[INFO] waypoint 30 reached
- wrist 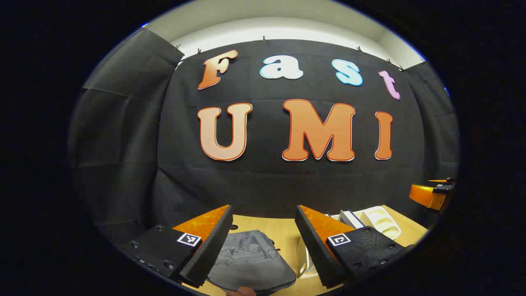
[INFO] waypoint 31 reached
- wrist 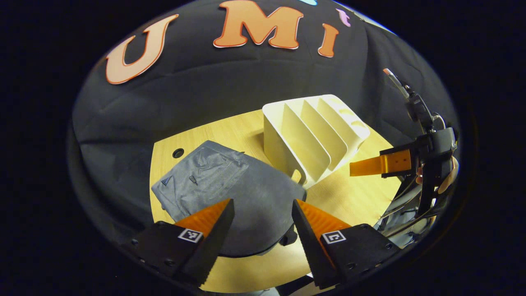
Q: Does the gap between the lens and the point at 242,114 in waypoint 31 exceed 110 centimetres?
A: No.
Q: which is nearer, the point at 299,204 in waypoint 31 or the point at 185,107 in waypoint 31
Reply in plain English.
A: The point at 299,204 in waypoint 31, by the look of it.
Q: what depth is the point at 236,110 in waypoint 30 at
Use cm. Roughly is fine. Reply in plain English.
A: Looks like 61 centimetres.
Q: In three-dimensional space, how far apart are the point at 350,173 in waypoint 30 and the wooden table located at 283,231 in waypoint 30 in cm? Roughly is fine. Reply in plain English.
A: That's roughly 49 centimetres.
